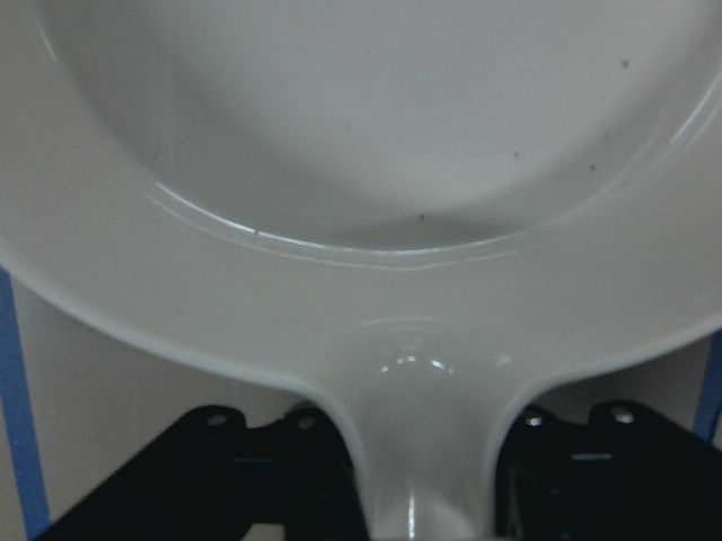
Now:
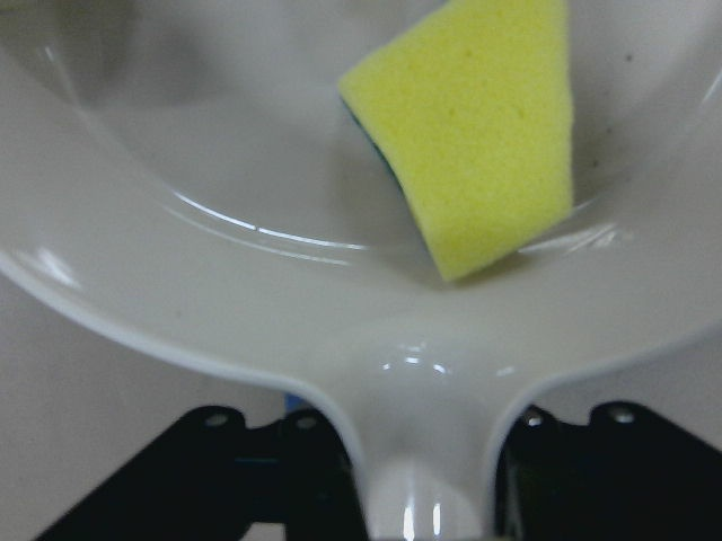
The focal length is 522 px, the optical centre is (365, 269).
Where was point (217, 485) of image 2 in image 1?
on the gripper
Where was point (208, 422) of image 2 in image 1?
on the gripper
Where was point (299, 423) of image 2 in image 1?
on the gripper
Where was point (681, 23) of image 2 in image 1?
out of view
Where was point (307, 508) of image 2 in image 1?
on the gripper
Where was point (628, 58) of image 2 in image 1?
out of view
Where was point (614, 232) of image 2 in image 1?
out of view
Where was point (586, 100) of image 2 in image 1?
out of view
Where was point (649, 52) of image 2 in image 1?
out of view
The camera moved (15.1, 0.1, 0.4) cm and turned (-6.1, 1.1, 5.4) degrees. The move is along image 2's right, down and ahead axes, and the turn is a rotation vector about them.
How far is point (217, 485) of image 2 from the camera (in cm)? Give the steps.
In image 1: it moves with the camera, so can't triangulate
Depth ~ 9.4 cm
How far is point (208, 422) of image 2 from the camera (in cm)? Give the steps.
In image 1: it moves with the camera, so can't triangulate
Depth ~ 10.6 cm
